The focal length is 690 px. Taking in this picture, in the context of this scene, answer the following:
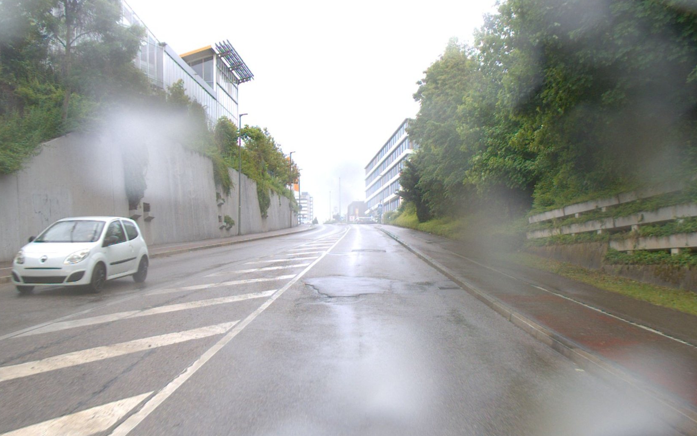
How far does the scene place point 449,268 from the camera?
18.5 meters

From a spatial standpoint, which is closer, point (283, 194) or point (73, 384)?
point (73, 384)

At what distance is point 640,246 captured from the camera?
16132 mm

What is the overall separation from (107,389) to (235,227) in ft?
136

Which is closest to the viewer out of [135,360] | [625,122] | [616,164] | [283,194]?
[135,360]

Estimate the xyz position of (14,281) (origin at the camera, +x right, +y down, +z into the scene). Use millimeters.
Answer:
(-7554, 1376, 15454)

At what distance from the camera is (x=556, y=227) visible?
2339 centimetres

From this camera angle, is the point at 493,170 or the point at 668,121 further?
the point at 493,170

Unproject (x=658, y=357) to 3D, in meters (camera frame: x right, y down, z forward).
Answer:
(3.15, 1.35, 6.99)

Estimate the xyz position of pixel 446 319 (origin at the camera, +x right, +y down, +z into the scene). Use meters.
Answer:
(1.51, 1.49, 10.56)

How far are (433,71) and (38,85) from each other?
3203 cm

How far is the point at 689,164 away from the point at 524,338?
7.87 m

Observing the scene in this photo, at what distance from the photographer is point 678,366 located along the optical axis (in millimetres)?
6464

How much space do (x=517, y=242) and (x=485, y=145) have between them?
23.1 ft

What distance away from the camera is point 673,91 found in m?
14.6

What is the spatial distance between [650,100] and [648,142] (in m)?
4.33

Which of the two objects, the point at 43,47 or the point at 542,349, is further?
the point at 43,47

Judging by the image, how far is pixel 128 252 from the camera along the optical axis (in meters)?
14.8

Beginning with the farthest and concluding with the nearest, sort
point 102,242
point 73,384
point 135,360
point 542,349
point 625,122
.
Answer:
point 625,122
point 102,242
point 542,349
point 135,360
point 73,384

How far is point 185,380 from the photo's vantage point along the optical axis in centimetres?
651

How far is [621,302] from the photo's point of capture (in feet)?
36.8

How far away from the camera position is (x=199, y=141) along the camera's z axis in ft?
141

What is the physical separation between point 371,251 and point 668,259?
15.7 meters
